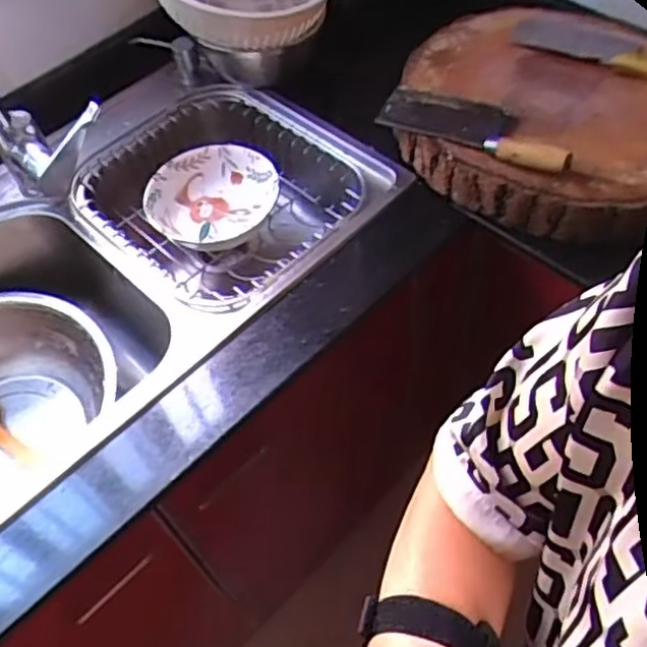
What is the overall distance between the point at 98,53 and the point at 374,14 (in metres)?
0.406

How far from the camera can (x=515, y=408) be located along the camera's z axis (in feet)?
1.189

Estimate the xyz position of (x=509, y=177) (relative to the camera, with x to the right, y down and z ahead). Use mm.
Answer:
(205, -161, 756)

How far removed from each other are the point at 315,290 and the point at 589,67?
1.413ft

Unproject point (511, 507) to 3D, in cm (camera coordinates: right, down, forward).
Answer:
(10.0, 9.8, 36.6)

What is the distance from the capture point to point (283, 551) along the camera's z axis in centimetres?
126.0

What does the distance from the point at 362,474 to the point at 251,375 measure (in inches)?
23.10

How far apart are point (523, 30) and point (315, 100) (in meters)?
0.328

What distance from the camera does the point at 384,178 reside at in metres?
0.866

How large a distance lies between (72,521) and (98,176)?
1.653ft

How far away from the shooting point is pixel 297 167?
951mm

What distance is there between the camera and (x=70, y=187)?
2.982 ft

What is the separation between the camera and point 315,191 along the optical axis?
0.959m

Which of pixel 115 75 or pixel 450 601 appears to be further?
pixel 115 75

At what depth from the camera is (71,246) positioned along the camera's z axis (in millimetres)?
973

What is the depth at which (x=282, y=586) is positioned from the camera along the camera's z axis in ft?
4.270

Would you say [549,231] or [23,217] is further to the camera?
[23,217]

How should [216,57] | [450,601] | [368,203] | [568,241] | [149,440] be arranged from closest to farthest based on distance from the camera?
[450,601], [149,440], [568,241], [368,203], [216,57]

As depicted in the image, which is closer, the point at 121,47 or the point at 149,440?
the point at 149,440

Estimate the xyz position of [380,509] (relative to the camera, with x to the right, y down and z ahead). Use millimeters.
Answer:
(112, 362, 1336)

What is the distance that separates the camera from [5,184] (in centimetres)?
92.5

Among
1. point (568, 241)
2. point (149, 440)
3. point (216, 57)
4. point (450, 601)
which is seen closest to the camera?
point (450, 601)

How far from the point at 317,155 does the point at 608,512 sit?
69.3 centimetres
